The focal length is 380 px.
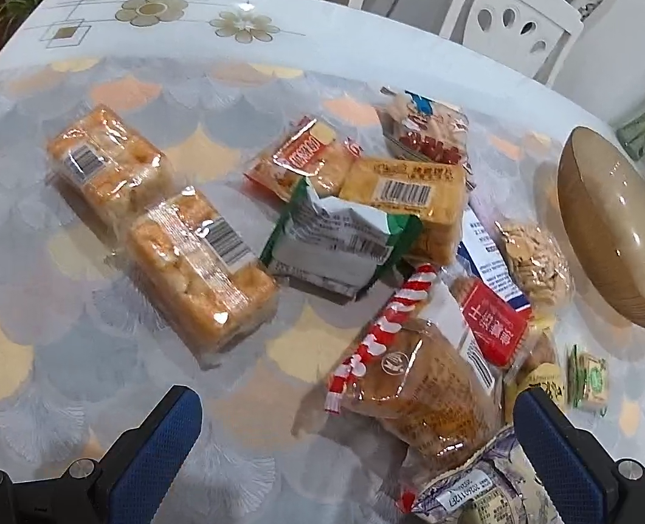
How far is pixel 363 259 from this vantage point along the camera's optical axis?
0.202 metres

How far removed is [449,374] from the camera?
155mm

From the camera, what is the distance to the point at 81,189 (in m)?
0.174

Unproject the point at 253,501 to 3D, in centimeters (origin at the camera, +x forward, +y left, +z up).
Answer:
(15.8, 3.7, -11.9)

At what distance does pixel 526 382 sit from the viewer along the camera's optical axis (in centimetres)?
21.5

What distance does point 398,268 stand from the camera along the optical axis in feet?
0.788

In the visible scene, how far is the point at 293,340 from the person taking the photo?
8.08 inches

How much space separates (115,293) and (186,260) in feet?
0.173

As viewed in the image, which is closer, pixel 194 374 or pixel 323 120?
pixel 194 374

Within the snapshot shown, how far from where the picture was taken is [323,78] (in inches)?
12.94

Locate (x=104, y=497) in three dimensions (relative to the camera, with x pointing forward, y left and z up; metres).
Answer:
(0.057, 0.047, -0.048)

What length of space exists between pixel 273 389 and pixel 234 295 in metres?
0.055

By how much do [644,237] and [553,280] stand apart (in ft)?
0.950

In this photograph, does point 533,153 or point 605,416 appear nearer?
point 605,416

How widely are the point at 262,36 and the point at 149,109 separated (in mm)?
176

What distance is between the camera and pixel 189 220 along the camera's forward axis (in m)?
0.180

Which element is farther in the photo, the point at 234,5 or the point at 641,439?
the point at 234,5

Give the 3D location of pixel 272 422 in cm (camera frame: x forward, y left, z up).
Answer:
(18.1, 2.7, -8.3)

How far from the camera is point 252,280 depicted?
0.181 metres

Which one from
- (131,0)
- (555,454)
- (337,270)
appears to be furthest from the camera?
(131,0)

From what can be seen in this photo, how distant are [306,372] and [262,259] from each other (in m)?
0.067

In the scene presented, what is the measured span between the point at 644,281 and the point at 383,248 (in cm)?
38.6

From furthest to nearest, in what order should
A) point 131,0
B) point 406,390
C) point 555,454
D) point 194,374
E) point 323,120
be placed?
1. point 131,0
2. point 323,120
3. point 194,374
4. point 406,390
5. point 555,454
